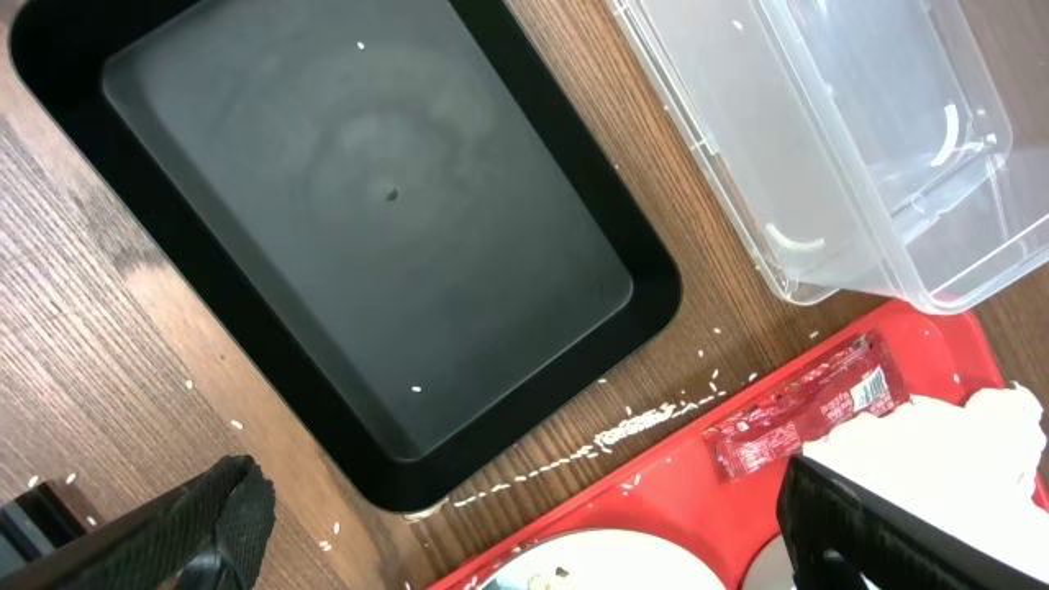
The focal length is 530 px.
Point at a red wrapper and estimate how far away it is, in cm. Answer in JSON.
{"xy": [849, 384], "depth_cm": 32.0}
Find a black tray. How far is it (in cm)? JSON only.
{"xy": [345, 149], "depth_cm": 27.5}
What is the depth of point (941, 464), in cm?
32.9
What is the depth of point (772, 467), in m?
0.327
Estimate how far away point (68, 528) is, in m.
0.264
